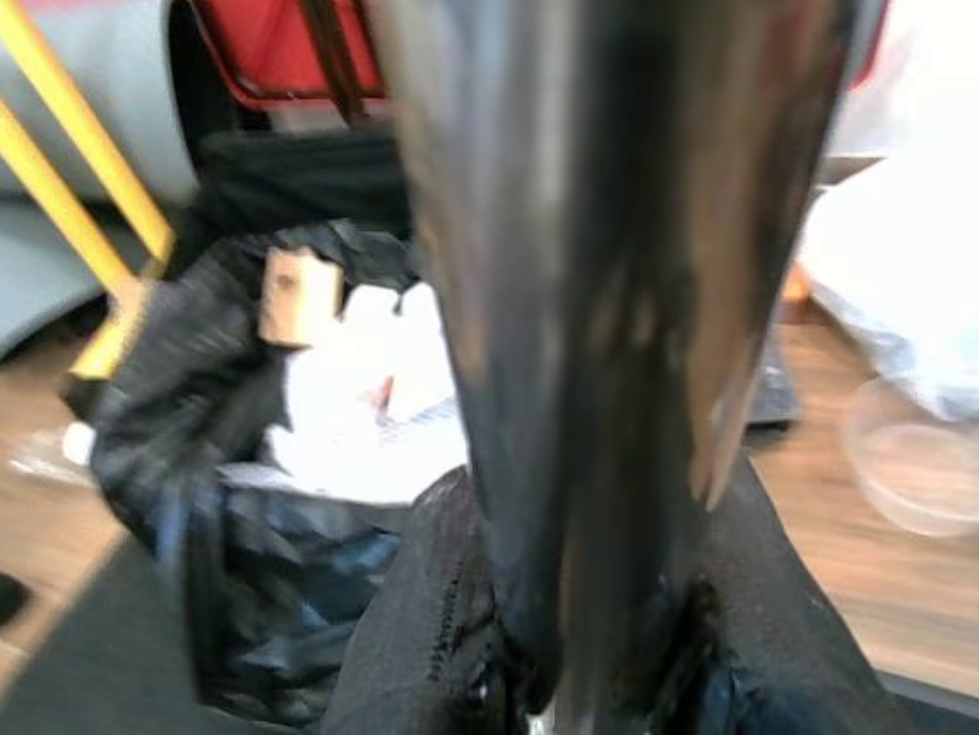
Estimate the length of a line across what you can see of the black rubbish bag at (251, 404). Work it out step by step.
Physical size ≈ 45.9 cm
Edge pixels: (240, 714), (258, 235)
Size in pixels = √((258 − 240)² + (714 − 235)²) = 479 px
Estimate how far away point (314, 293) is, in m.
0.711
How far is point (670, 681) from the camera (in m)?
0.066
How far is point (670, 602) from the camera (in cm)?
6.3
